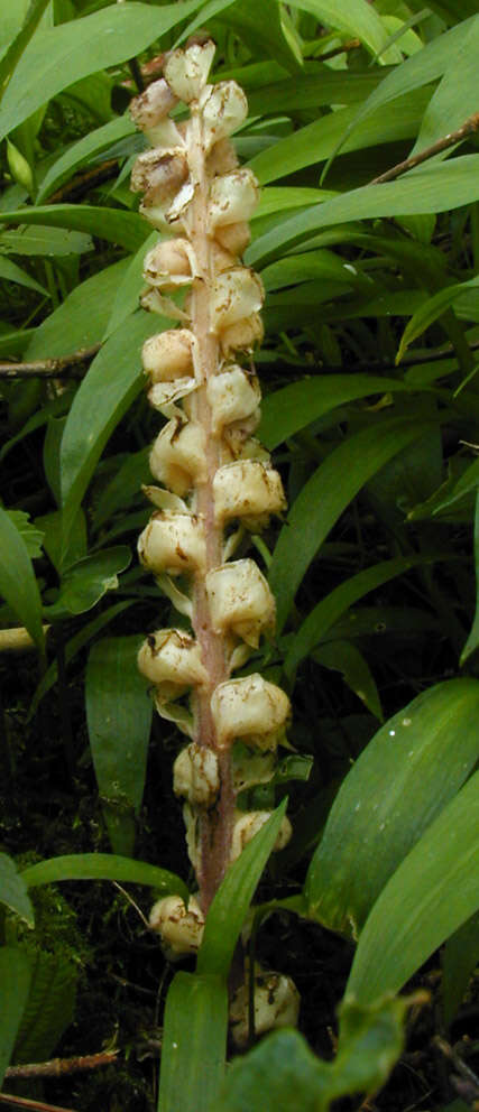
[INFO] the white flower bud at pixel (240, 600) width, estimated: 1.4 cm.
[INFO] object length the flower cluster: 22.0 cm.
